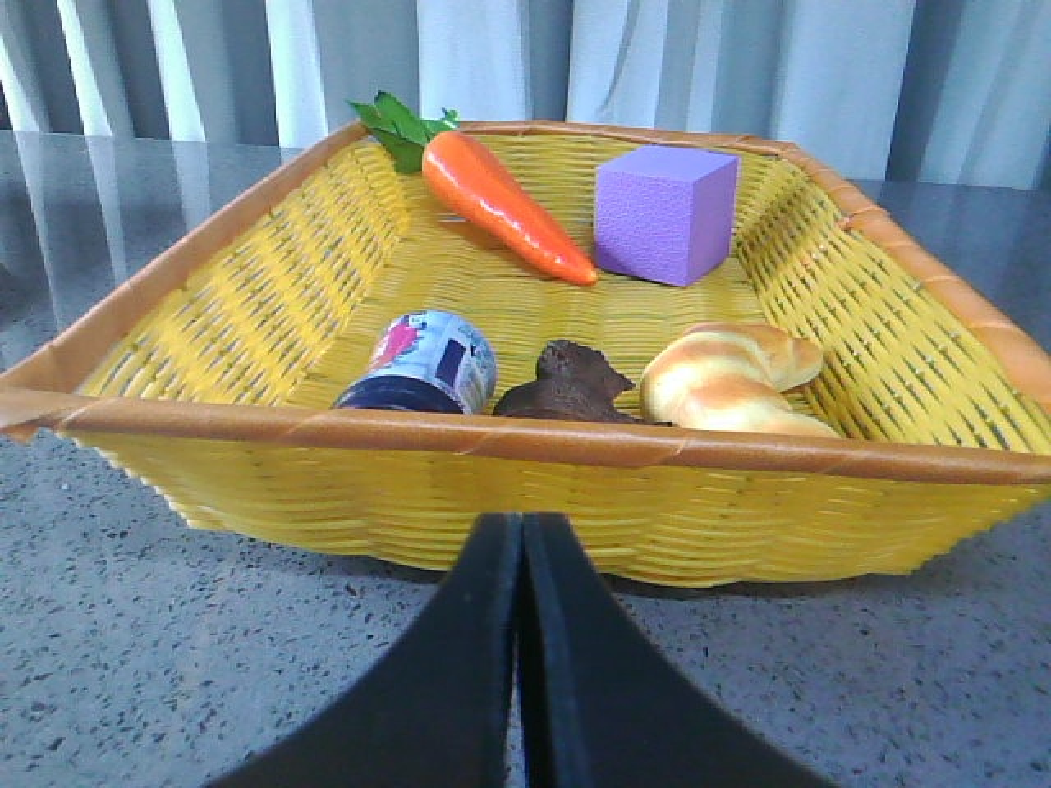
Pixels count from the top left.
Pushing the purple cube seen at (662,197) to the croissant moves it, in depth from the camera, closer
The way the purple cube seen at (662,197) must go, vertically in the frame, to land at the croissant is down.
Which way the purple cube seen at (662,197) moves to reach the toy carrot, left or right in the image: left.
